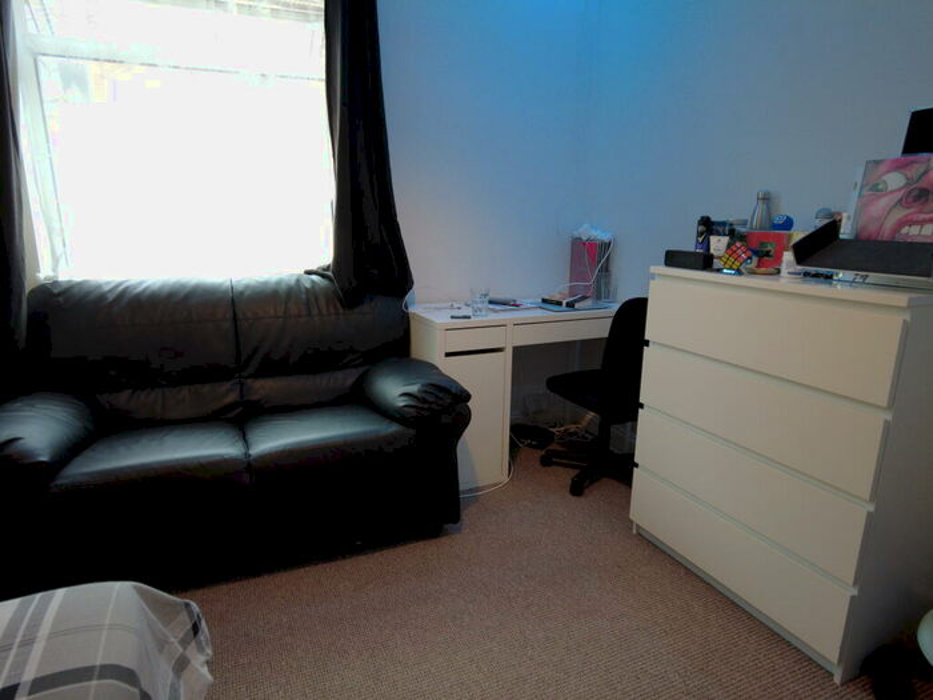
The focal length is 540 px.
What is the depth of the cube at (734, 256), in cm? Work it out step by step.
Edge pixels: (721, 257), (752, 257)
Physical size ≈ 9.6 cm
Size in the image = 752 - 721 = 31 px
Distance = focal length × physical size / size in the image = 540 × 9.6 / 31 = 167.2 cm
